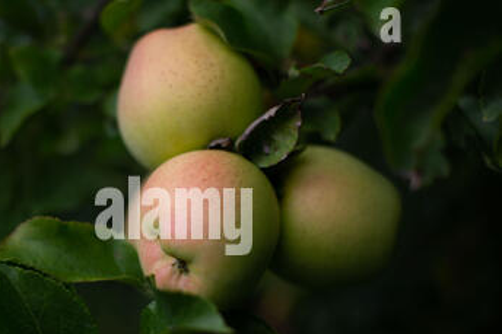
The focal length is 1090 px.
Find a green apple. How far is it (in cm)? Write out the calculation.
Location: (209, 250)
Edges: (203, 296), (215, 150)
Size in the image = √((215 − 203)² + (296 − 150)²) = 146 px
Physical size ≈ 6.9 cm
Depth = focal length × physical size / size in the image = 1090 × 6.9 / 146 = 51.5 cm
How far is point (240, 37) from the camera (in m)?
0.583
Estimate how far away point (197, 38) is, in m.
0.582
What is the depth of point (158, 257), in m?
0.523
